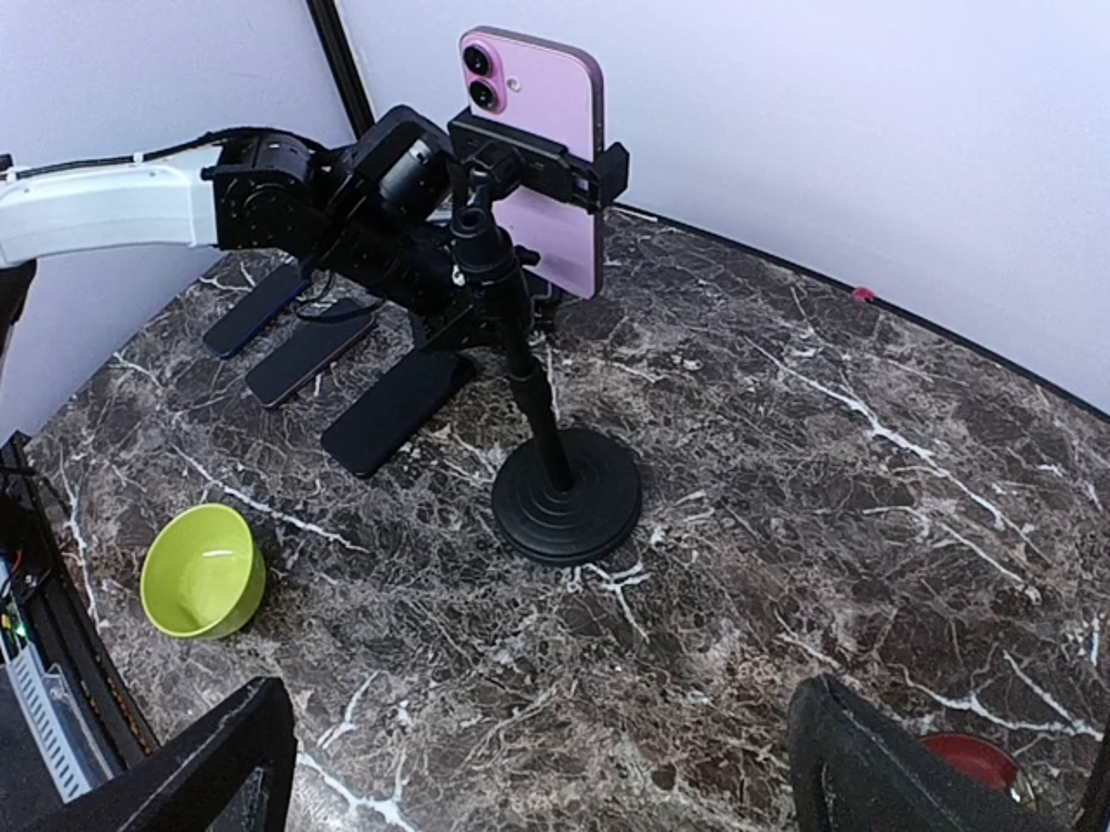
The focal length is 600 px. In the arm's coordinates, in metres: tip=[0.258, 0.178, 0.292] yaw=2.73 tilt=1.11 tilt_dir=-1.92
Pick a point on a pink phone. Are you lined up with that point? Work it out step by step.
Pink phone: pixel (533, 85)
Going straight down, the gripper lands at: (601, 783)
Gap right in the picture ≈ 0.000 m
Gap up in the picture ≈ 0.226 m
Picture right, in the arm's axes = (cos(yaw), sin(yaw)) = (cos(2.73), sin(2.73)) = (-0.916, 0.400)
Picture up, in the arm's axes = (-sin(yaw), cos(yaw)) = (-0.400, -0.916)
Move = gap right × picture right + gap up × picture up = 0.000 × (-0.916, 0.400) + 0.226 × (-0.400, -0.916) = (-0.090, -0.207) m
New position = tip + move = (0.258, 0.178) + (-0.090, -0.207) = (0.168, -0.029) m
Distance to move = √((-0.090)² + (-0.207)²) = 0.226 m
Lined up (within 0.02 m)? 0.226 ≥ 0.02, so no
